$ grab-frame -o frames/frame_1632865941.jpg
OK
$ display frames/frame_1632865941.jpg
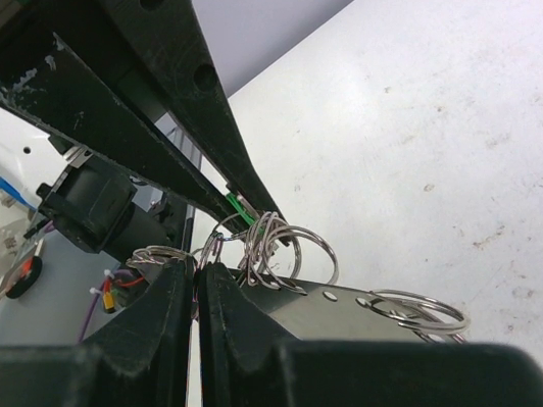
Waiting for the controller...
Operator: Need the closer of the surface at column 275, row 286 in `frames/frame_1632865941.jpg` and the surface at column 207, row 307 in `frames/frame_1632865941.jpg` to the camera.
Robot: The surface at column 207, row 307 in `frames/frame_1632865941.jpg`
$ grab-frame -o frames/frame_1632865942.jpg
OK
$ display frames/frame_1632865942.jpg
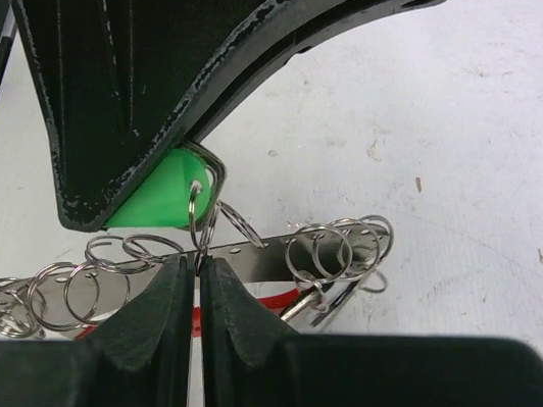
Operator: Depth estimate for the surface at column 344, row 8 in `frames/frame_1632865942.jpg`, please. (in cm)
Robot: About 11.0cm
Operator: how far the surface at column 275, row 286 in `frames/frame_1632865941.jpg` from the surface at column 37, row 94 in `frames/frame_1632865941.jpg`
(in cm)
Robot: About 9.5cm
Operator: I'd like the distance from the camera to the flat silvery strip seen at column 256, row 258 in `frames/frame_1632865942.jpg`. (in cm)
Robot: About 15.9cm
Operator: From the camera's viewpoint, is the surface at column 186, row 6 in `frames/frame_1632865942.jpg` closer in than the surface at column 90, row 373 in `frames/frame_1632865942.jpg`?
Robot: No
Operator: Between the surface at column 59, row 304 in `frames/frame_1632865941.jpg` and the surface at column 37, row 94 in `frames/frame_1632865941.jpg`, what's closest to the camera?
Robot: The surface at column 37, row 94 in `frames/frame_1632865941.jpg`
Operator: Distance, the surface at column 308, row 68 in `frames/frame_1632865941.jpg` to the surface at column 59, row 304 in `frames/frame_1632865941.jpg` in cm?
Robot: About 47.2cm
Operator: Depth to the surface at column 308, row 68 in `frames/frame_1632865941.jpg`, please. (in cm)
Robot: About 55.3cm
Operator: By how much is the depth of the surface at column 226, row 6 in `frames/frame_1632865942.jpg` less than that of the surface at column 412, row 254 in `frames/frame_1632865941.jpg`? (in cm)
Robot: 19.8cm
